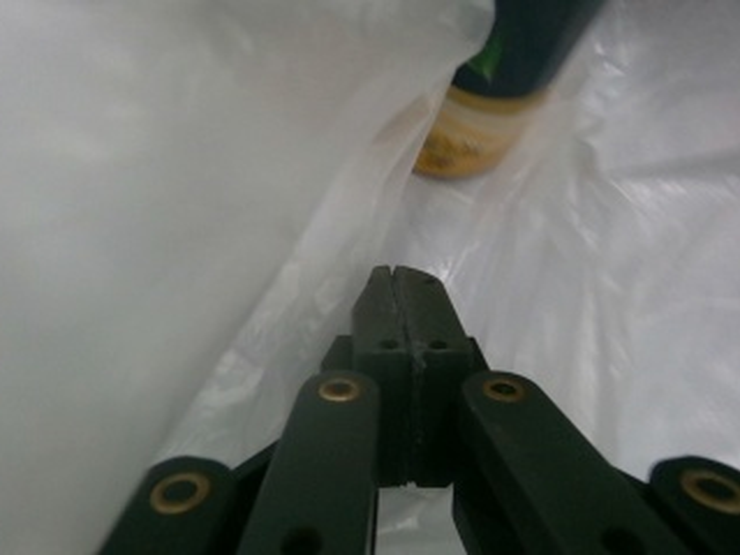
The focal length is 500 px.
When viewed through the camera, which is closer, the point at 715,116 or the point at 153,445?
the point at 153,445

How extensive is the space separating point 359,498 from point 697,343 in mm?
154

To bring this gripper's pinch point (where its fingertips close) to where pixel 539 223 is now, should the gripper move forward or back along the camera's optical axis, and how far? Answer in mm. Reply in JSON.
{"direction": "forward", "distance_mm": 57}

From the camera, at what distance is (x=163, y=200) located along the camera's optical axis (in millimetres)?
144

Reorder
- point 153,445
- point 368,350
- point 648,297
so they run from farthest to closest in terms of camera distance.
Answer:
point 648,297, point 153,445, point 368,350

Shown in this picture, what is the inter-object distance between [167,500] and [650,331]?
15.2cm

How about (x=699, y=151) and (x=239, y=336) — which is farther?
(x=699, y=151)

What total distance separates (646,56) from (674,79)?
15mm

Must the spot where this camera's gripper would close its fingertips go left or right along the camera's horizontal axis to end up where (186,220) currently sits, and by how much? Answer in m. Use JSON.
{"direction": "left", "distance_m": 0.059}

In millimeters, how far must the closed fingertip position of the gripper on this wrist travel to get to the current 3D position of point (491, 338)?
48

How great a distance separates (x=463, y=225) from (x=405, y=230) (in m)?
0.019

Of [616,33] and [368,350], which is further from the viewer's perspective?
[616,33]

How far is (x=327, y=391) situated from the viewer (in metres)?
0.073

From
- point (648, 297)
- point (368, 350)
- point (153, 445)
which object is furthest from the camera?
point (648, 297)

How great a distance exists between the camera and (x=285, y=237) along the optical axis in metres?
0.158

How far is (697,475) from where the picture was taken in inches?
2.34

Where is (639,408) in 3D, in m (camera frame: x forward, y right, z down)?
(0.145, 0.076, 0.037)

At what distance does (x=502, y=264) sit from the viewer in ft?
0.532

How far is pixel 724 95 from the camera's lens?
21.9cm

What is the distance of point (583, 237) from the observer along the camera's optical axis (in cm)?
17.1

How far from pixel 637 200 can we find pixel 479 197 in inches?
2.28

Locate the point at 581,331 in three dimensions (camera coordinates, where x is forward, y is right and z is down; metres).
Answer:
(0.154, 0.063, 0.016)

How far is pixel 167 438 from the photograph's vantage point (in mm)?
123

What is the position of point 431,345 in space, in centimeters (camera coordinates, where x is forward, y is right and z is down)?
(8.3, 1.0, 1.1)

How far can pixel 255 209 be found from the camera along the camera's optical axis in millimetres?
157

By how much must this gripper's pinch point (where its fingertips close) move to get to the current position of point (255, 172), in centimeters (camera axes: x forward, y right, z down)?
(4.7, -4.2, -4.1)

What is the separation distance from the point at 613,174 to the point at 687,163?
0.034 meters
